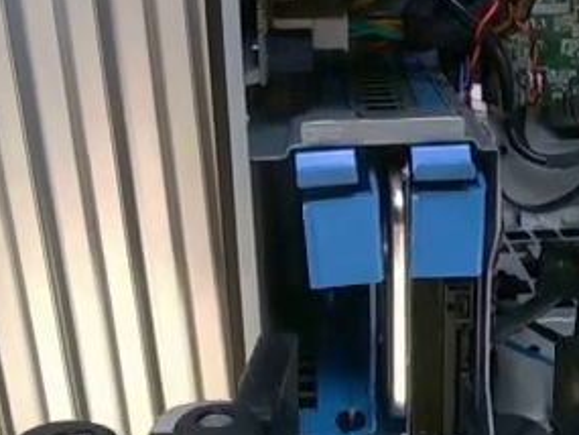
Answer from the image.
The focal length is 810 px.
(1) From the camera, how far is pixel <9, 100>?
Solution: 379 millimeters
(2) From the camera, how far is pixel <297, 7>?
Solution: 264 millimeters
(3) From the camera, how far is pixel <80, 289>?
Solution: 414 millimeters
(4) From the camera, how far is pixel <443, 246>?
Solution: 226 millimeters
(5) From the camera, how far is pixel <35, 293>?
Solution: 415 millimeters
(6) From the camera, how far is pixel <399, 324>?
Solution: 243 millimeters
